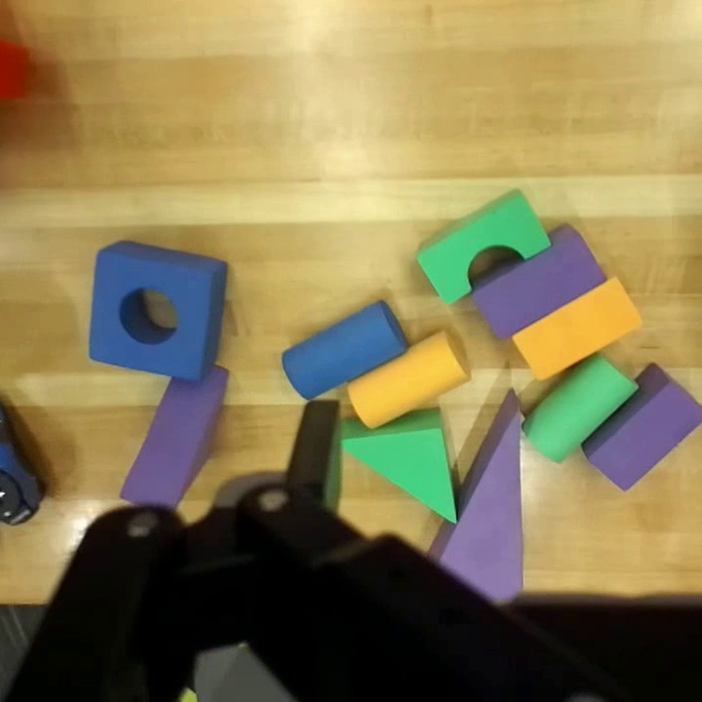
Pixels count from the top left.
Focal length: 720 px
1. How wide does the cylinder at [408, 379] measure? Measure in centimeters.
4cm
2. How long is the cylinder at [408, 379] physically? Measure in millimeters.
79mm
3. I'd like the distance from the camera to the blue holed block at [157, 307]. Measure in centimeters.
49cm
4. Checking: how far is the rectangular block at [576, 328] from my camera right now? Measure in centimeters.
45cm
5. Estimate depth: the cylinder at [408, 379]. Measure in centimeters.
46cm
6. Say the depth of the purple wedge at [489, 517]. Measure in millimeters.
500mm
